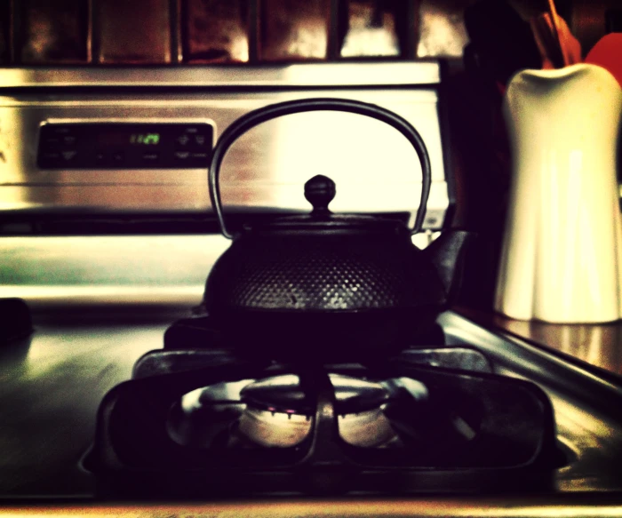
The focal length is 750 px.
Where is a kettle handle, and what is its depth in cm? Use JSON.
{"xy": [316, 107], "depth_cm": 56.1}
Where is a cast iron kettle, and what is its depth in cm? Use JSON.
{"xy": [328, 266], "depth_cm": 48.0}
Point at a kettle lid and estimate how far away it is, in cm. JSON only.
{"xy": [327, 219], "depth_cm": 51.5}
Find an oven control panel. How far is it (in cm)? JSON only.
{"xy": [124, 146], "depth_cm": 82.0}
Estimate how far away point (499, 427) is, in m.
0.440
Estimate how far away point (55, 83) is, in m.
0.817
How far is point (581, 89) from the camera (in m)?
0.677
